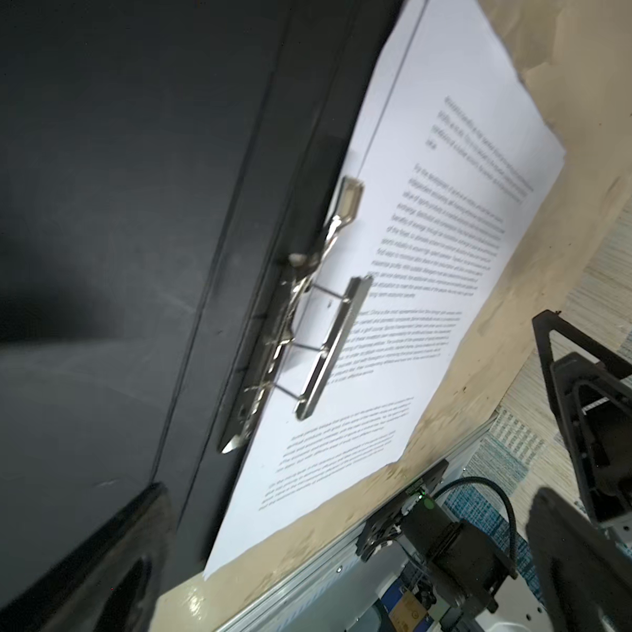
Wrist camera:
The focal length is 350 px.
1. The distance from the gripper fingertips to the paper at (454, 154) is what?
15.5 cm
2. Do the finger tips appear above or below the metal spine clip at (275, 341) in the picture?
below
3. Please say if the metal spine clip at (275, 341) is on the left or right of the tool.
left
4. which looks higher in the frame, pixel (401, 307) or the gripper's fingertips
pixel (401, 307)
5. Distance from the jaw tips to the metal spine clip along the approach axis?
7.1 cm
